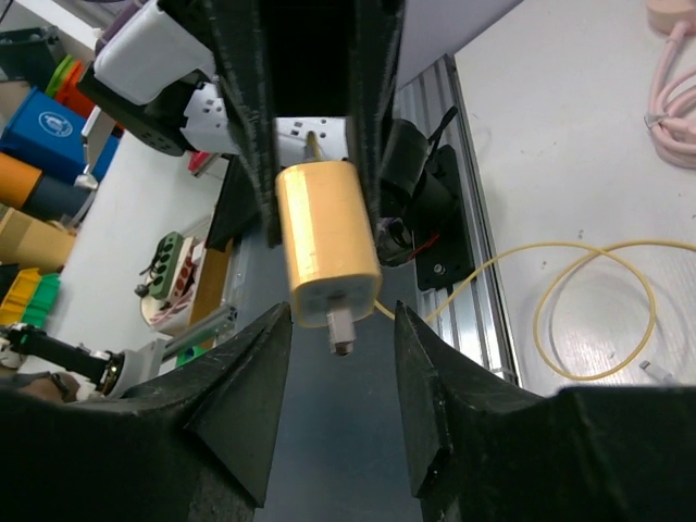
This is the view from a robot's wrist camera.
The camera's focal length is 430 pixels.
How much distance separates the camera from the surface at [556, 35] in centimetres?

51.5

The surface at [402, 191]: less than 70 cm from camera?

Yep

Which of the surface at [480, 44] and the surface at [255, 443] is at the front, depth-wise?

surface at [255, 443]

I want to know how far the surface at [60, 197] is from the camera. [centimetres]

227.8

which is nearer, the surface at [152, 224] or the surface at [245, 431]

surface at [245, 431]

